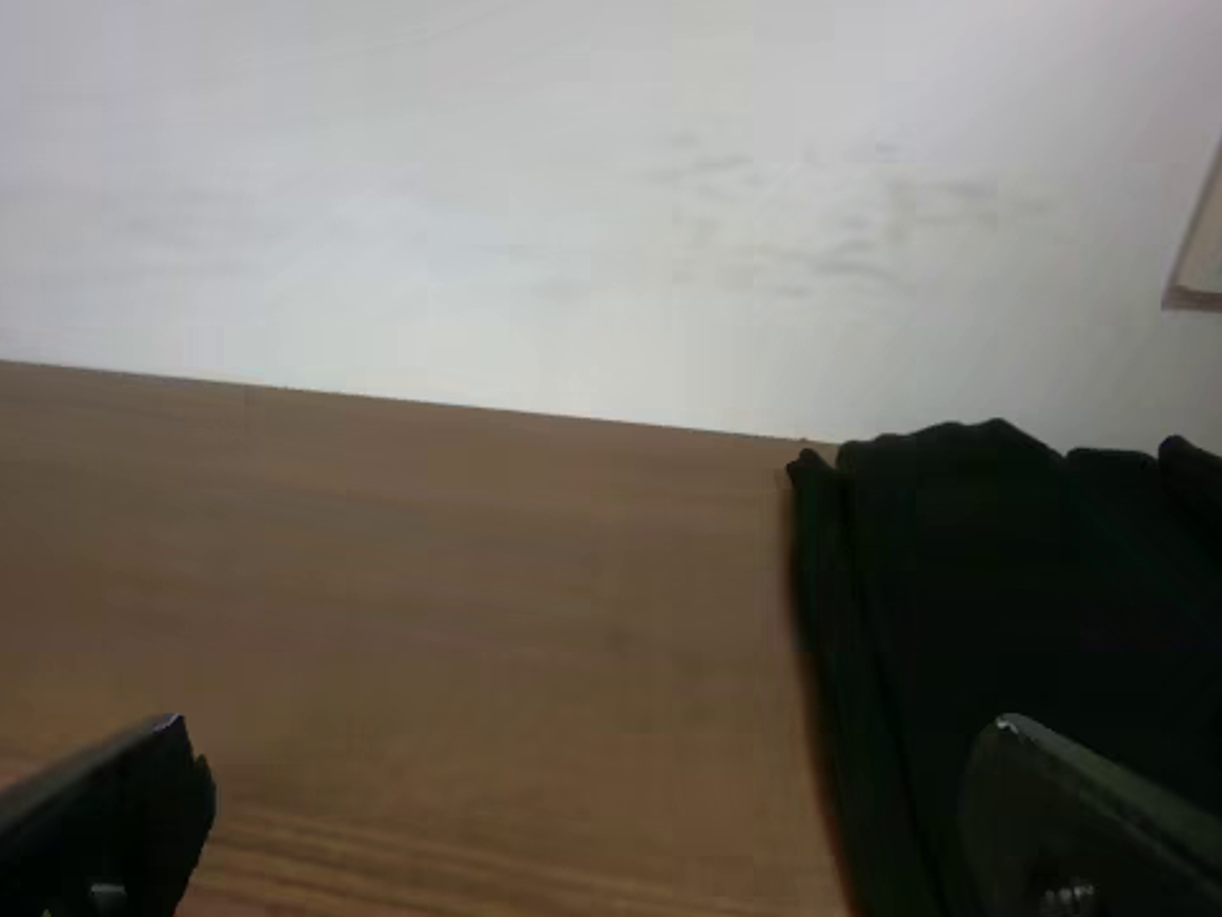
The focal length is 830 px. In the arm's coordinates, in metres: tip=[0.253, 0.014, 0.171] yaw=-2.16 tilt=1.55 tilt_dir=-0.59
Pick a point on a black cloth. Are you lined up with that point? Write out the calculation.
Black cloth: pixel (1095, 589)
Where the gripper would land if it went straight down: below the picture
Gap right in the picture ≈ 0.281 m
Gap up in the picture ≈ 0.291 m
Picture right, in the arm's axes = (cos(yaw), sin(yaw)) = (cos(-2.16), sin(-2.16)) = (-0.556, -0.831)
Picture up, in the arm's axes = (-sin(yaw), cos(yaw)) = (0.831, -0.556)
Move = gap right × picture right + gap up × picture up = 0.281 × (-0.556, -0.831) + 0.291 × (0.831, -0.556) = (0.086, -0.395) m
New position = tip + move = (0.253, 0.014) + (0.086, -0.395) = (0.339, -0.381) m
Length of the move = √(0.086² + (-0.395)²) = 0.404 m
Lined up (within 0.02 m)? 0.404 ≥ 0.02, so no
